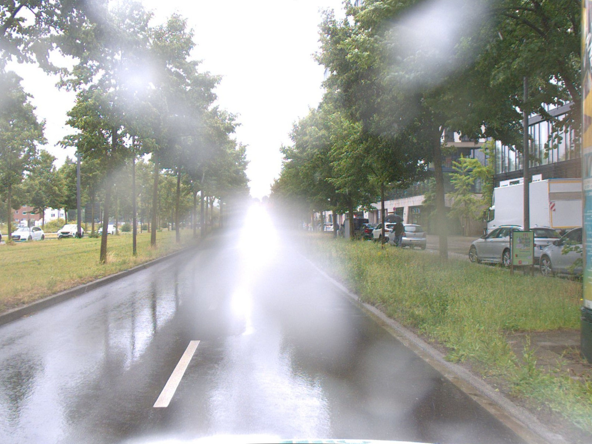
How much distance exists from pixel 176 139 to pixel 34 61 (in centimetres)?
2211

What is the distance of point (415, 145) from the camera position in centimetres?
2342

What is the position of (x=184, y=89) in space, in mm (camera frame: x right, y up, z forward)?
(-5735, 6501, 30742)

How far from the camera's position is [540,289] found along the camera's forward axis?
1254 centimetres

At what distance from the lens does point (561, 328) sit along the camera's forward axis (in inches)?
330

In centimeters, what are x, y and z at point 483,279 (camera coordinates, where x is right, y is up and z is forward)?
(469, -138, 1497)

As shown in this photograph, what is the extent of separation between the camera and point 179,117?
32460 mm

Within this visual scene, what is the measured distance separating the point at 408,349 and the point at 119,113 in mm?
14034

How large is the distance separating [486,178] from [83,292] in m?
45.0

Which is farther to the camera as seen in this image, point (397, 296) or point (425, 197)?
point (425, 197)

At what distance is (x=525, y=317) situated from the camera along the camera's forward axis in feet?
29.0

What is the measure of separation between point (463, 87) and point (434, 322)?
5.35 meters

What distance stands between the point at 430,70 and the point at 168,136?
23.0 meters

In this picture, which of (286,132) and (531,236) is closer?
(531,236)

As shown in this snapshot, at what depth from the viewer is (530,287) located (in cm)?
1264

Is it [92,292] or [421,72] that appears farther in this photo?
[92,292]

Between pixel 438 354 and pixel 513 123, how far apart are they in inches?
544

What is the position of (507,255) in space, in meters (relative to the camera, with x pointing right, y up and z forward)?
(6.13, -0.91, 17.31)

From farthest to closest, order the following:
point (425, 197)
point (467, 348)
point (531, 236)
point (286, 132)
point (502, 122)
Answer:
point (425, 197)
point (286, 132)
point (502, 122)
point (531, 236)
point (467, 348)

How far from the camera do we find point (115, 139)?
20858 mm

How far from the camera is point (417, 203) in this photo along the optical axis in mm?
73967

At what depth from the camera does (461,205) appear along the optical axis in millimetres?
70197

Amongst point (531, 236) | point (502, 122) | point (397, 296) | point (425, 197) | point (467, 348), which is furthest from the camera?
point (425, 197)
